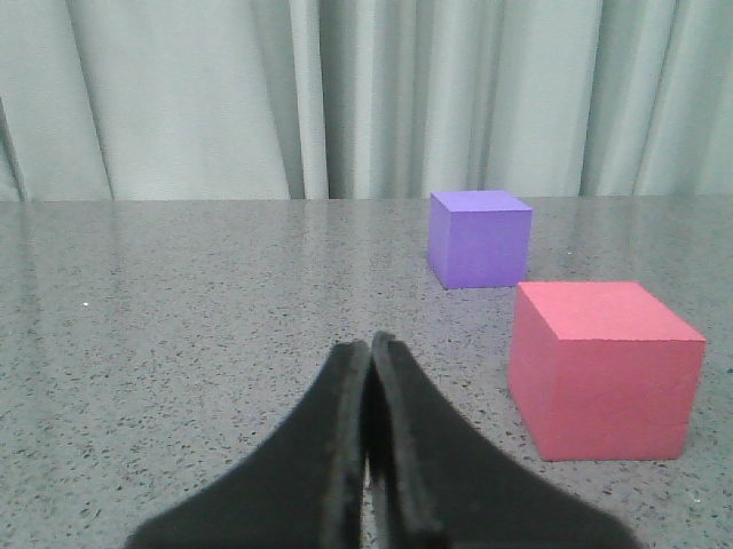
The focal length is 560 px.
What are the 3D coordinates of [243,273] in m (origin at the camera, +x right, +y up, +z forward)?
(-0.096, -0.019, 0.435)

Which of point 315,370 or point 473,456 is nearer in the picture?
point 473,456

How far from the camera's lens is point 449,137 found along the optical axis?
65.6cm

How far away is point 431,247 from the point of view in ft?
1.486

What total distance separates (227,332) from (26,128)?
0.413 metres

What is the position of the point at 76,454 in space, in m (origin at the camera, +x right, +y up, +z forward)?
(-0.124, -0.088, 0.242)

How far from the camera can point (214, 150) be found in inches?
24.78

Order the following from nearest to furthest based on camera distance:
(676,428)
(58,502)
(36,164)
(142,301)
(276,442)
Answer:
(276,442) → (58,502) → (676,428) → (142,301) → (36,164)

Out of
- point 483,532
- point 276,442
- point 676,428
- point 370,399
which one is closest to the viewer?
point 483,532

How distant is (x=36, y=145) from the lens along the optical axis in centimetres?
60.6

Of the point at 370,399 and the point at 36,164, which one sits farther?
the point at 36,164

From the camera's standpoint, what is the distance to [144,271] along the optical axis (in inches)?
17.25

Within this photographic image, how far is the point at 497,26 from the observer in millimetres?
648

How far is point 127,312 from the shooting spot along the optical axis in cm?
37.1

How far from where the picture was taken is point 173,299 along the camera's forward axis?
0.391m

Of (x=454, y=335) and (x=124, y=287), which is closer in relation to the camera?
(x=454, y=335)

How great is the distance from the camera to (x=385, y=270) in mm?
446

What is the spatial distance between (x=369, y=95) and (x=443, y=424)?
0.578 meters

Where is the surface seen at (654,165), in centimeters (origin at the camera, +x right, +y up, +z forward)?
(34.7, 10.1, 68.5)

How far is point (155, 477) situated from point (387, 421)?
0.178m

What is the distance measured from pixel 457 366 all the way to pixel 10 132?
54.7 cm

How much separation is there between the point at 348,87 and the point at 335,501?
0.617 meters

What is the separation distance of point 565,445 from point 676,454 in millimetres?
49
